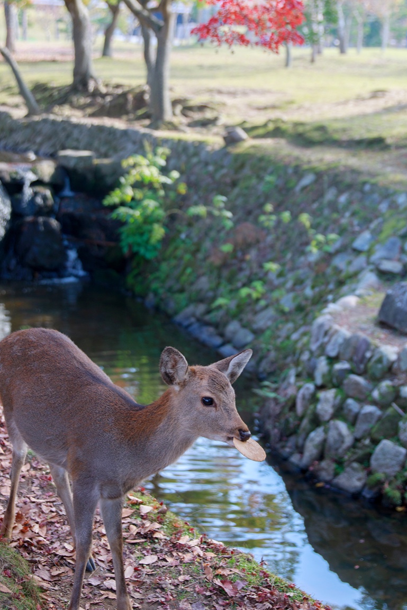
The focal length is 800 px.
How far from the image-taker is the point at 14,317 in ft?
52.9

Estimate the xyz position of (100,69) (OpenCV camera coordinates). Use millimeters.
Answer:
(-4790, -10995, 36833)

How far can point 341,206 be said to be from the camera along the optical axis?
15214 mm

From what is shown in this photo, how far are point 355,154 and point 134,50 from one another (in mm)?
38448

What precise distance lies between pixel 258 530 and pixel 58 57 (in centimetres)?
4306

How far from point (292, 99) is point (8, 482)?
20666 millimetres

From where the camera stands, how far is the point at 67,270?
66.3ft

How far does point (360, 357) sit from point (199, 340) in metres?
5.36

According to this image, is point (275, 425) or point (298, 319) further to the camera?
point (298, 319)

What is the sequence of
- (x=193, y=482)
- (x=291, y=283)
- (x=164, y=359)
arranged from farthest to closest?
(x=291, y=283), (x=193, y=482), (x=164, y=359)

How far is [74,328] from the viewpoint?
15679mm

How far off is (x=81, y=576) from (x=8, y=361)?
66.1 inches

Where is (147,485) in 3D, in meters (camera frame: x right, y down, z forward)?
(-0.66, 2.13, 9.73)

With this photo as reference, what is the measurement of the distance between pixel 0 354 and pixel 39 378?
591 mm

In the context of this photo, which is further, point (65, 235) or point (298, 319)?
point (65, 235)

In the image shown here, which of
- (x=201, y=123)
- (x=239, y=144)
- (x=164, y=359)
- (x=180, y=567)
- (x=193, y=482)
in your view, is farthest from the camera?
(x=201, y=123)

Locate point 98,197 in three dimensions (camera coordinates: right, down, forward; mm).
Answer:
(-2769, -2857, 21129)

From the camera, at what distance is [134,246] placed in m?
18.6

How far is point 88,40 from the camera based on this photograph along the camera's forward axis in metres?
28.8

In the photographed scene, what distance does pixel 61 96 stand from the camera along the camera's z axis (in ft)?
95.7

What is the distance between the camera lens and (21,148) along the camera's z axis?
87.9 ft

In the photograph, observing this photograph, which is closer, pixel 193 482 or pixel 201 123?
pixel 193 482

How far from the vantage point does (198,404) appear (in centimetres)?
495
